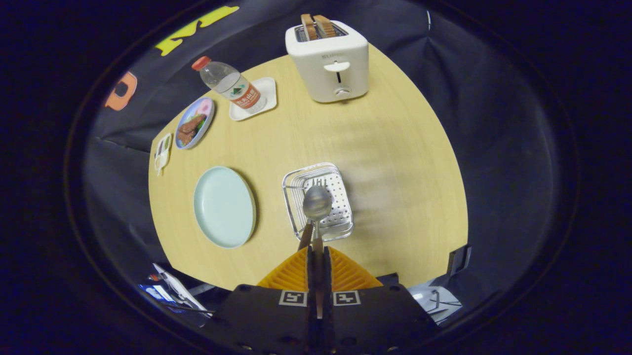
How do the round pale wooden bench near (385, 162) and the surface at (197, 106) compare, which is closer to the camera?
The round pale wooden bench near (385, 162)
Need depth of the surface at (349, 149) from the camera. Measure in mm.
285mm
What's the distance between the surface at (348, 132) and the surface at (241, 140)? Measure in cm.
24.6cm
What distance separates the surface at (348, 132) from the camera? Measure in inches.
11.4in
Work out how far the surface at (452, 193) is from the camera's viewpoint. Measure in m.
0.235m
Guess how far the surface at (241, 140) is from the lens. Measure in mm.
334mm
